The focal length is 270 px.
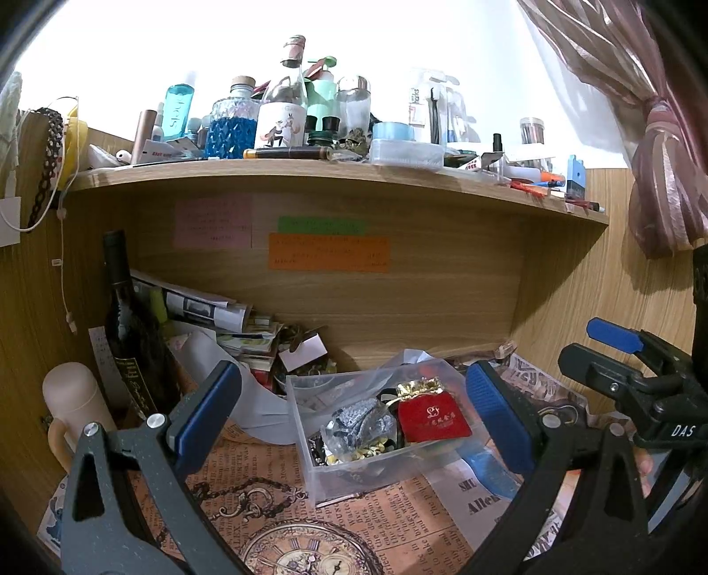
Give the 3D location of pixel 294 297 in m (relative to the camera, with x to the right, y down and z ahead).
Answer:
(-0.102, 0.022, 0.466)

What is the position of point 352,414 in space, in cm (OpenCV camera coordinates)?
(-0.2, 13.9, 26.9)

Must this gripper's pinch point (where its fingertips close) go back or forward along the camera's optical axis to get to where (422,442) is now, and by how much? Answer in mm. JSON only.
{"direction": "forward", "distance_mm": 116}

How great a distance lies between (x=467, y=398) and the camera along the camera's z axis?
0.360 m

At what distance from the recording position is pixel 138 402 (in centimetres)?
21.7

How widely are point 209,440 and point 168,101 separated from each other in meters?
0.398

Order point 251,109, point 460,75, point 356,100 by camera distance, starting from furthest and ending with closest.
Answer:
point 460,75
point 356,100
point 251,109

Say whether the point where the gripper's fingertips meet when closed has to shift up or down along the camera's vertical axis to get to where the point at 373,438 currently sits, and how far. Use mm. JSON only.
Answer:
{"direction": "down", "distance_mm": 135}

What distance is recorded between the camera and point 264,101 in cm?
22.6

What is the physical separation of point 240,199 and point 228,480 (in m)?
0.414

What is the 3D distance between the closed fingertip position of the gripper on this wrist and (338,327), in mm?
366

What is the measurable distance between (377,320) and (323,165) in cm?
34.0

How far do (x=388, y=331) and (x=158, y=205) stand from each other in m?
0.494

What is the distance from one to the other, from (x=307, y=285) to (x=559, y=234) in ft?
1.607

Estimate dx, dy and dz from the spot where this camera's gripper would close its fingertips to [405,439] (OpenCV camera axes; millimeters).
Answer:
(56, 132, 125)

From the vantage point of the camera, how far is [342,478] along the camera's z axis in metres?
0.219

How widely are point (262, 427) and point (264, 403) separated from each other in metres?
0.042

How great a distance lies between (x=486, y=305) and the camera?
0.534 metres

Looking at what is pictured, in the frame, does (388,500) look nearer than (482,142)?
Yes

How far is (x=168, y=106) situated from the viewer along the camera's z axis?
0.782 ft

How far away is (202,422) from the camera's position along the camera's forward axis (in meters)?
0.065

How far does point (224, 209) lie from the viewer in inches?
15.95

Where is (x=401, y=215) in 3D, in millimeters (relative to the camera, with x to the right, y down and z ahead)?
(83, -123, 458)

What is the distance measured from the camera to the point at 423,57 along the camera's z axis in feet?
1.180

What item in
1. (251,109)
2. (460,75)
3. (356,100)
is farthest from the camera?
(460,75)

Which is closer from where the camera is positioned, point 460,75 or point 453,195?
point 453,195
